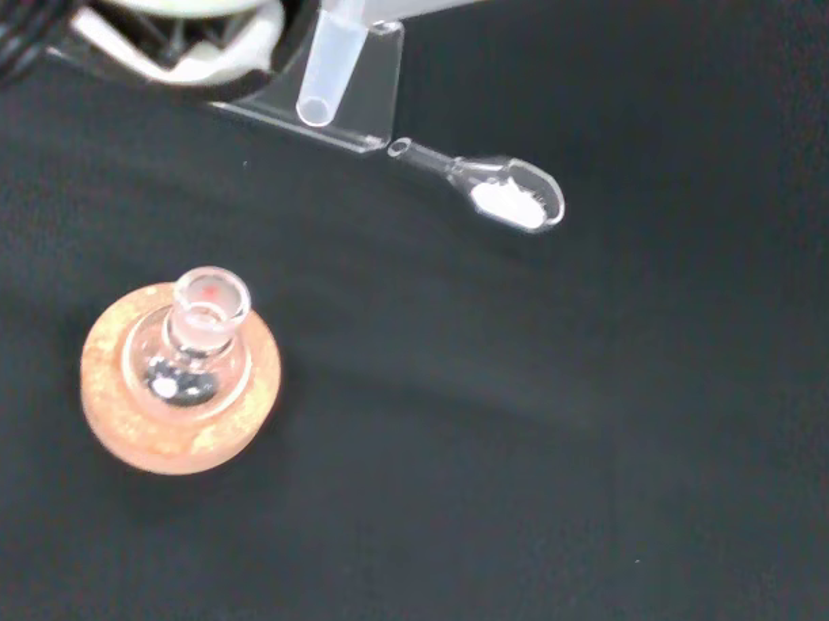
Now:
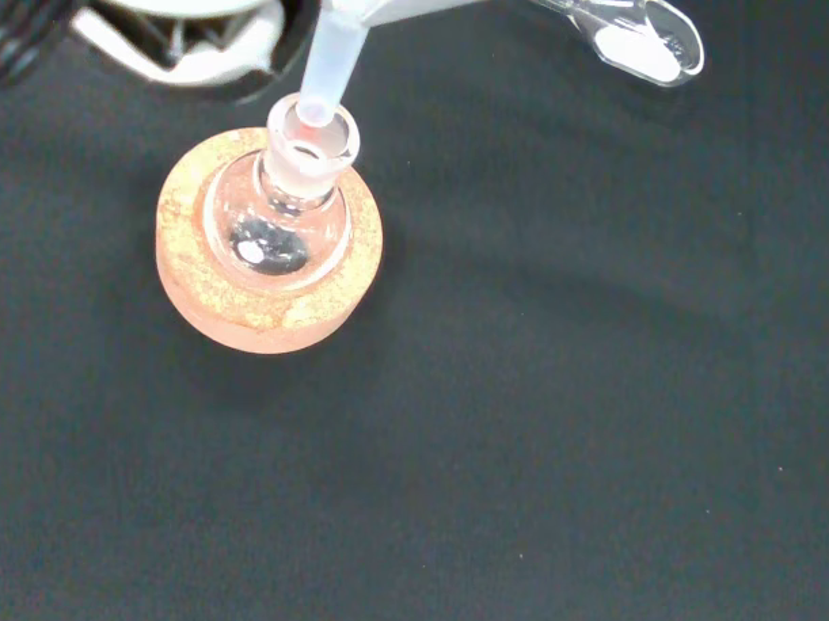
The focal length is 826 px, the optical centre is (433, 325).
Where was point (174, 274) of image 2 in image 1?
[95, 411]
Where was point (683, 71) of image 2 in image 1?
[546, 220]
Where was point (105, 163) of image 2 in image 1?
[38, 312]
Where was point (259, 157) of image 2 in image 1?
[170, 313]
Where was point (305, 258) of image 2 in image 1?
[211, 392]
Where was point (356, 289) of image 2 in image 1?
[255, 417]
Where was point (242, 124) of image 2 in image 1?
[161, 273]
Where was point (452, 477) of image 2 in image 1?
[342, 579]
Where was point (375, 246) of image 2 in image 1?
[273, 379]
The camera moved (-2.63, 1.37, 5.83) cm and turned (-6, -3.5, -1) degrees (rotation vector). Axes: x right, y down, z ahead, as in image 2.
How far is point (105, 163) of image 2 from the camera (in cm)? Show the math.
In image 1: (38, 312)
Lens distortion: small
Without the rotation = (38, 312) rotated by (6, 3.5, 1) degrees = (97, 220)
Disparity in y = 220 - 163 = 57 px
Pixels from centre = 220 - 325 = -105 px
Depth = (focal length * move down - pixels from centre * move ahead) / disparity = (826 * 1.37 - (-105) * 5.83) / 57 = (1131.62 - (-612.15)) / 57 = 1743.77 / 57 = 30.6 cm
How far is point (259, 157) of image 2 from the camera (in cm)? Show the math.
In image 1: (170, 313)
Lens distortion: small
Without the rotation = (170, 313) rotated by (6, 3.5, 1) degrees = (224, 223)
Disparity in y = 223 - 157 = 66 px
Pixels from centre = 223 - 325 = -102 px
Depth = (focal length * move down - pixels from centre * move ahead) / disparity = (826 * 1.37 - (-102) * 5.83) / 66 = (1131.62 - (-594.66)) / 66 = 1726.28 / 66 = 26.2 cm
